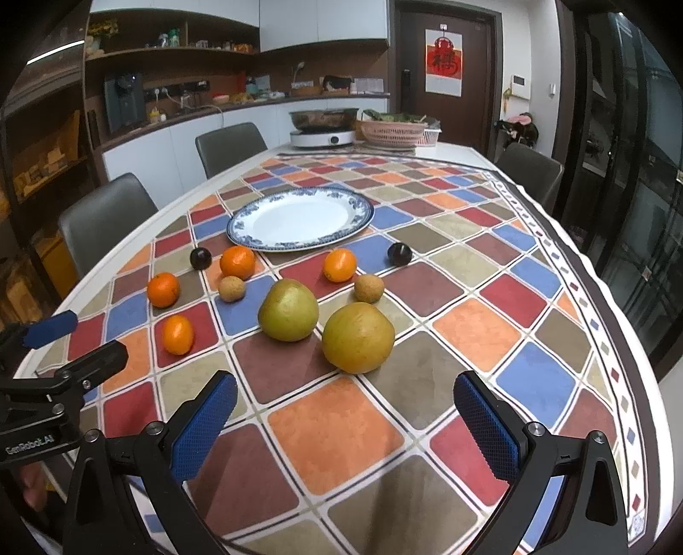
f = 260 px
**What's the distance between the blue-rimmed white plate located at x=363, y=213 and the point at x=141, y=168?**
About 41.6 inches.

**In the actual world, the point at x=440, y=86 is how far from the point at x=406, y=351?**
About 99.2 inches.

**Depth to the blue-rimmed white plate located at x=363, y=213, please.**
About 14.3 inches.

**Could you tell me how far apart the point at x=199, y=291 and the point at x=147, y=174 really are?**
About 40.0 inches.

**How far from the camera would you say the point at x=406, y=351 is?**
About 7.9 inches.

